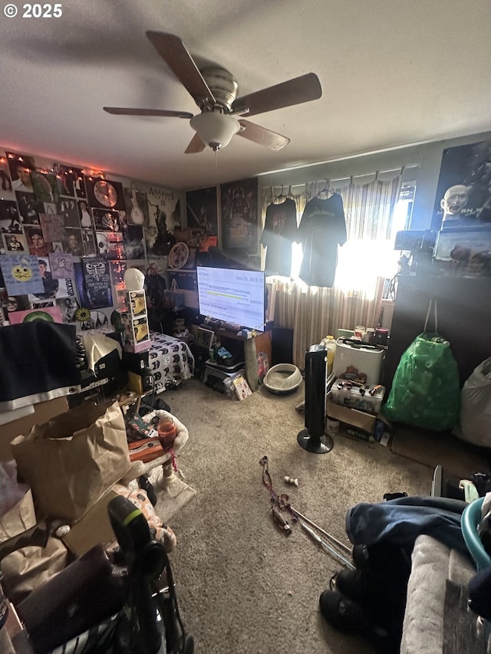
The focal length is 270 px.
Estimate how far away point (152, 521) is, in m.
1.148
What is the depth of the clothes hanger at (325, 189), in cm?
257.2
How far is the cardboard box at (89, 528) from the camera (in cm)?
105.4
